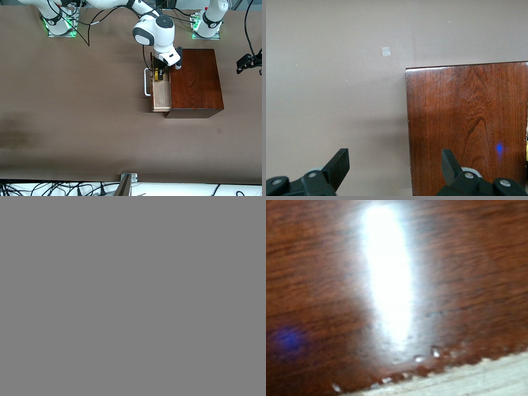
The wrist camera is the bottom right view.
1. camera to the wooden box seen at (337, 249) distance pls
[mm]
91 mm.
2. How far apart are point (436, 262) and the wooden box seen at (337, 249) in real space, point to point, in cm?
3.3 cm.
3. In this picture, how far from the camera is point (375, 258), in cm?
9.5 cm.
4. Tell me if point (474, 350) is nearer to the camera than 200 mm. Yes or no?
Yes.
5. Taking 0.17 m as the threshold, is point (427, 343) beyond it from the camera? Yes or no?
No.
